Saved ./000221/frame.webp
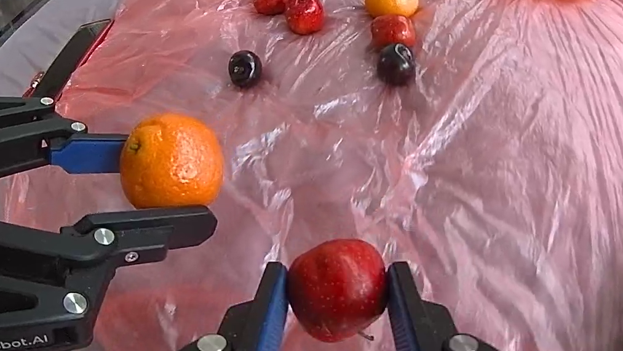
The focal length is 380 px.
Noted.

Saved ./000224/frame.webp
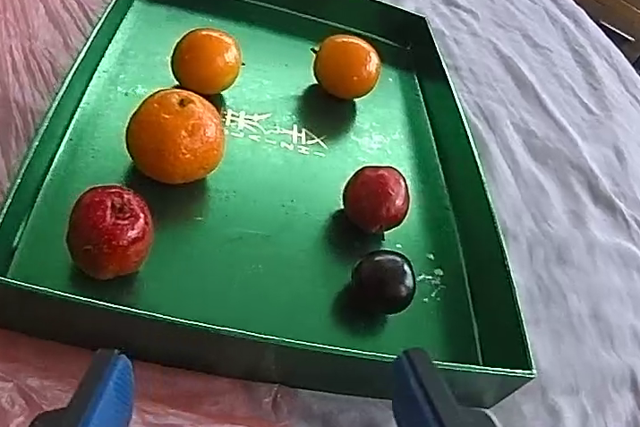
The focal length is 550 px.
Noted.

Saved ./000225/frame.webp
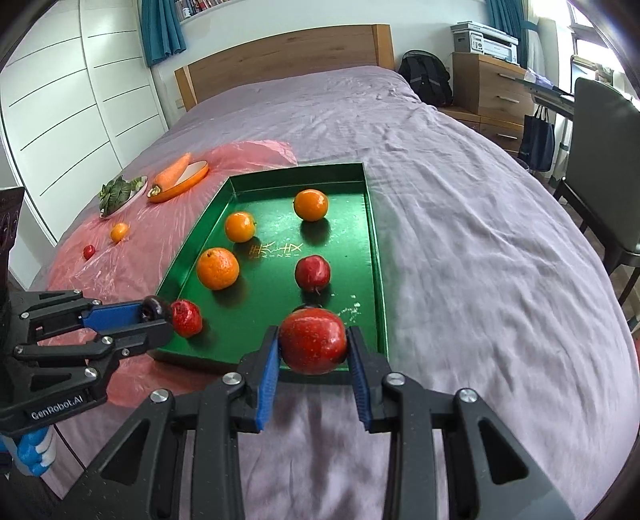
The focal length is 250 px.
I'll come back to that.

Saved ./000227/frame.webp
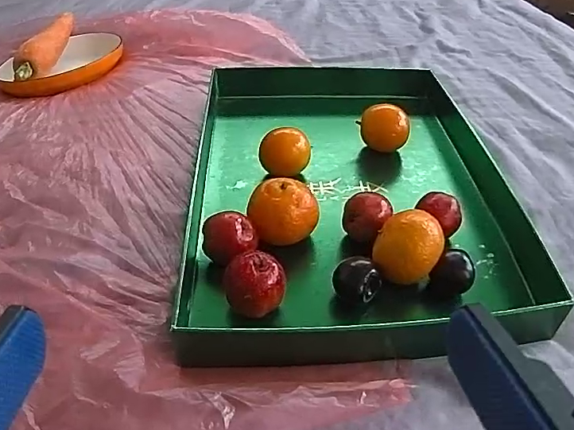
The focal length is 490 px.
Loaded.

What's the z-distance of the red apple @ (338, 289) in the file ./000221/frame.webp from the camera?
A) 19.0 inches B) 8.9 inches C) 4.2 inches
C) 4.2 inches
